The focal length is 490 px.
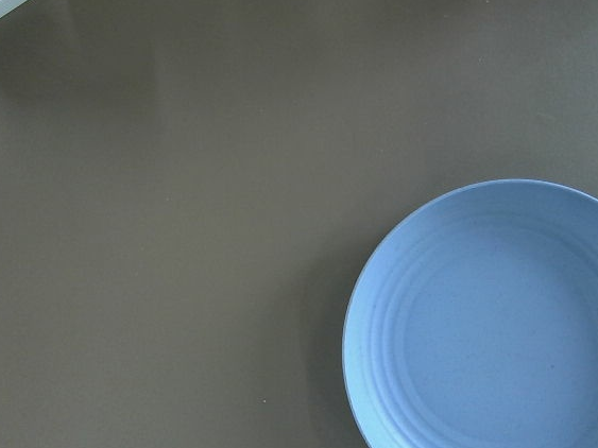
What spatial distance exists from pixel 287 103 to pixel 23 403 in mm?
283

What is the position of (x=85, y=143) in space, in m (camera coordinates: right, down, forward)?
(-0.154, -0.058, 0.353)

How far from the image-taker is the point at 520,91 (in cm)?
35.4

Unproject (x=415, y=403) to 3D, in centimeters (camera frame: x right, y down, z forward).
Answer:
(8.0, 12.4, 34.1)

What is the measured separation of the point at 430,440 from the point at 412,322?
7.9 cm

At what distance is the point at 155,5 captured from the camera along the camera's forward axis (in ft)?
1.17

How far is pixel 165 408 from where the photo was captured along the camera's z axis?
34.5 cm

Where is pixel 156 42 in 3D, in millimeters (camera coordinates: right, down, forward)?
(-103, -131, 356)

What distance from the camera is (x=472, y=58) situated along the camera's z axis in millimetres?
354

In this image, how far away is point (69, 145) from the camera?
0.35 m

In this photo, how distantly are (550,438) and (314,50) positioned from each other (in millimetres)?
314

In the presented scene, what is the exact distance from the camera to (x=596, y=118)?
0.35 metres

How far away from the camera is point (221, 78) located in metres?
0.35

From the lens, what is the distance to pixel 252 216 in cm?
35.1

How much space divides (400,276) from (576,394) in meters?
0.14

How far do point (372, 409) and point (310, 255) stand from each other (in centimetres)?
11.1

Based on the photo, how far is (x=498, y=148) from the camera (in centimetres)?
35.3

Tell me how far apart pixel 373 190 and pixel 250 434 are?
19.2 centimetres
